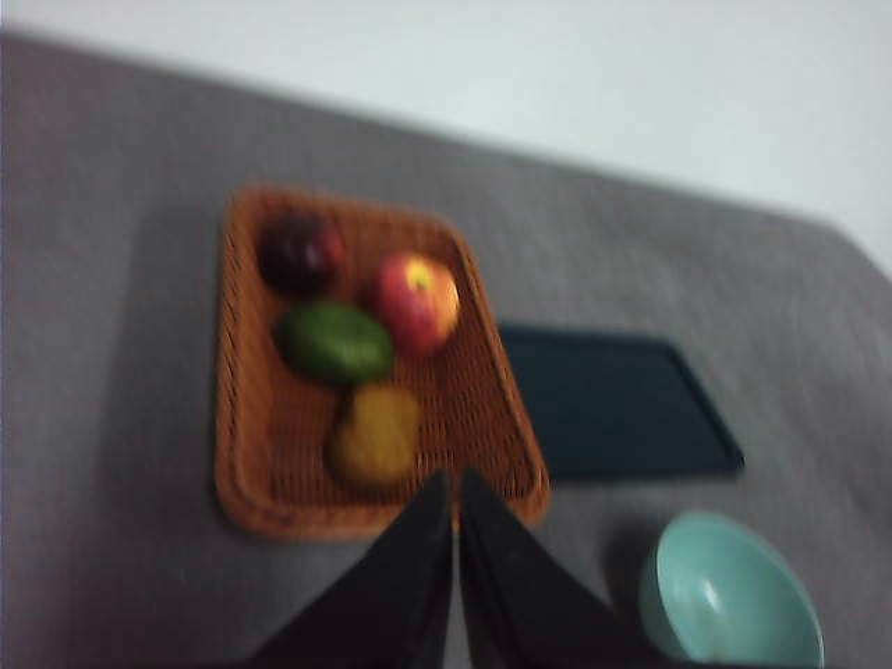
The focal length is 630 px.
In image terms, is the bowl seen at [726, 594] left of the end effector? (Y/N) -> N
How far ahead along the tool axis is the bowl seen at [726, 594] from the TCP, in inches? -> I'd say 10.0 in.
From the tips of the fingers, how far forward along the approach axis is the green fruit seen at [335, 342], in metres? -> 0.285 m along the approach axis.
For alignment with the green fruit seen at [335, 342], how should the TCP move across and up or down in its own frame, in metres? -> It's 0.081 m to the left and 0.079 m down.
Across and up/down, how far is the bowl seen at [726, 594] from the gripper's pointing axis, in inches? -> To center the bowl seen at [726, 594] on the tool axis, the gripper moves 7.5 in to the right and 10.2 in down.
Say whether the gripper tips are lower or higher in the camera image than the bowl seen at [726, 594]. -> The gripper tips are higher in the camera image.
